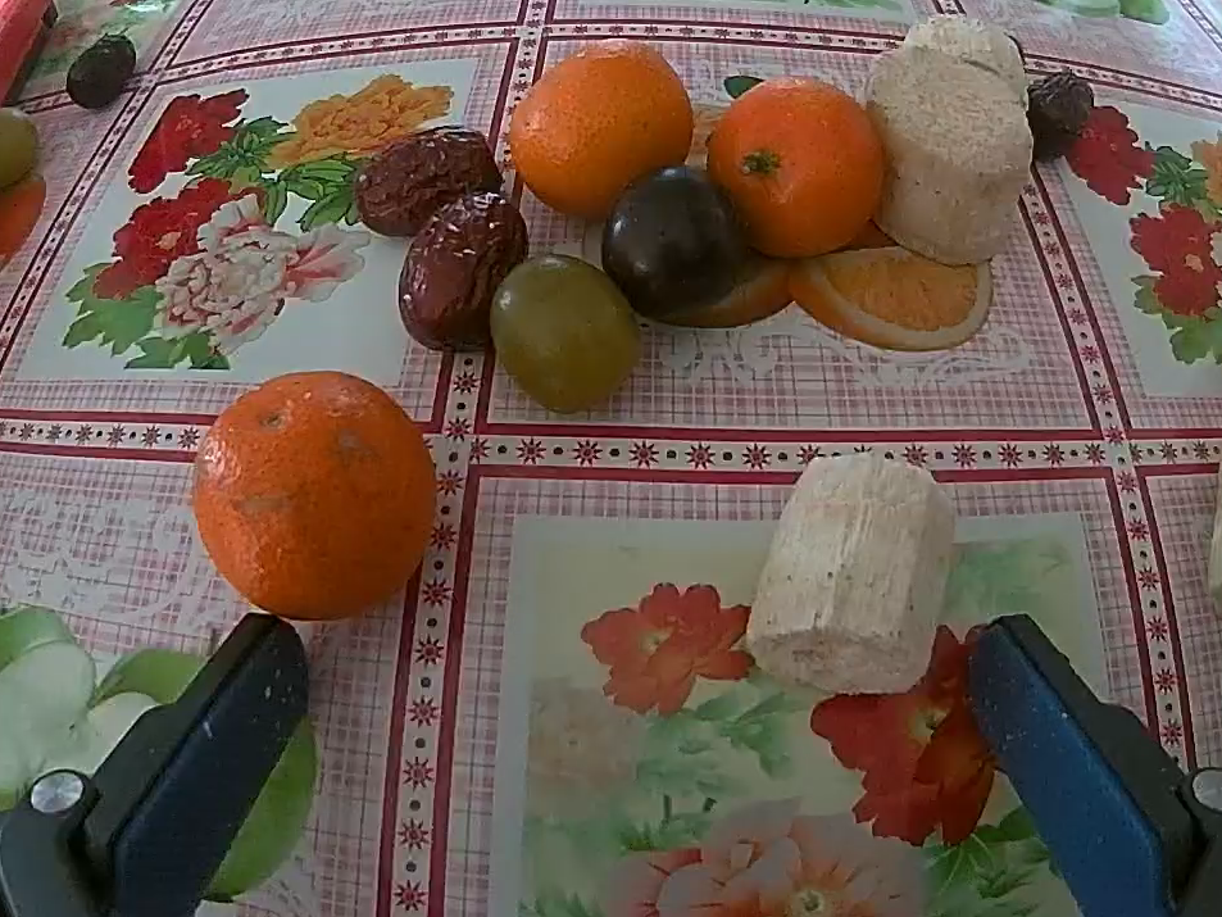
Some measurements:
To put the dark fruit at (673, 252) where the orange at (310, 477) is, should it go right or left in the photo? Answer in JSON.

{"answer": "left"}

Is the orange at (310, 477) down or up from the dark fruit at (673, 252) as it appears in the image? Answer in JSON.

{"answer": "down"}

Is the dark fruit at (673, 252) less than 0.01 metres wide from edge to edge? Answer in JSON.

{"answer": false}

